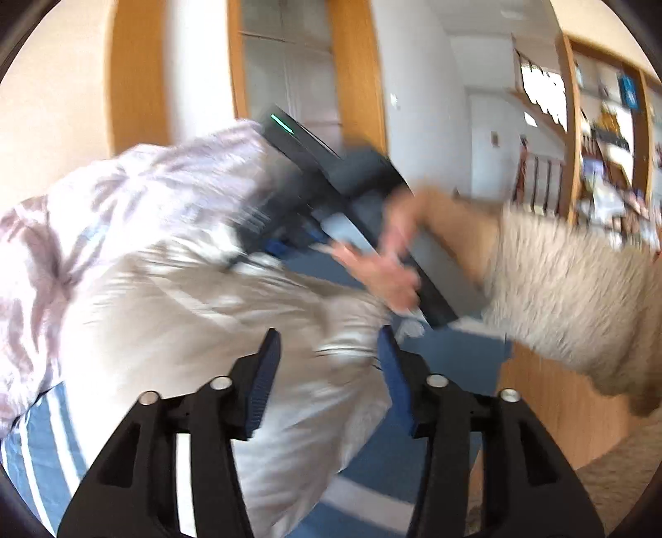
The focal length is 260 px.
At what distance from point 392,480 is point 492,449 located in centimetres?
17.9

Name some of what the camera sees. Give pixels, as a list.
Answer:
- pale beige padded jacket [215, 315]
- fuzzy beige sleeve [571, 290]

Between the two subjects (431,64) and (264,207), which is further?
(431,64)

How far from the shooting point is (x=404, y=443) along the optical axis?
0.195m

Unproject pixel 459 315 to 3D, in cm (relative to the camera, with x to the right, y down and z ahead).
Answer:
(7.7, 2.8, 13.6)

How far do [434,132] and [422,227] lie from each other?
2.482 m

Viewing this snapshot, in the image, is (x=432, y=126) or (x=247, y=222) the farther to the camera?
(x=432, y=126)

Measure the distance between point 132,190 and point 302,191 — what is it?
1.353 feet

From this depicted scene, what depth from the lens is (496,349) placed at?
0.263 metres

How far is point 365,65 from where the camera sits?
44.98 inches

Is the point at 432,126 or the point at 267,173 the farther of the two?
the point at 432,126

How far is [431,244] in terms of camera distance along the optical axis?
142 millimetres

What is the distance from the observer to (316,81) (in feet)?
3.927

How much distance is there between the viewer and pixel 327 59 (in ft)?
3.914

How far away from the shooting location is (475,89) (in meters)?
3.105

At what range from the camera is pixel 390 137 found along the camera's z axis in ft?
4.577

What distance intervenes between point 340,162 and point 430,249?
0.075 metres

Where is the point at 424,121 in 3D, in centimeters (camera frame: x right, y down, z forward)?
(80.6, -126.7, 181.6)
